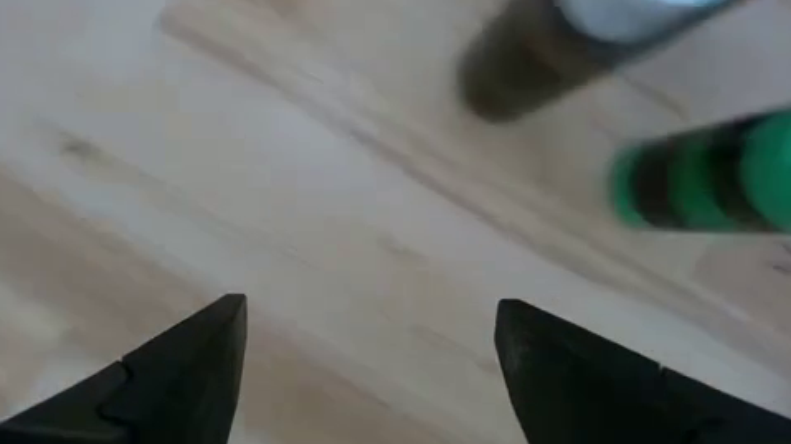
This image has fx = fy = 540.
Do the fingers need to come up or go down in the wrist cam's view to aim at the green bottle at 729,175? up
Do the fingers need to come up or go down in the wrist cam's view to aim at the brown bottle at 547,35? up
please estimate depth for the brown bottle at 547,35
Spell it out. thirteen centimetres
Left/right offset of the green bottle at 729,175 with respect to the end effector? Spell it out. right: nine centimetres
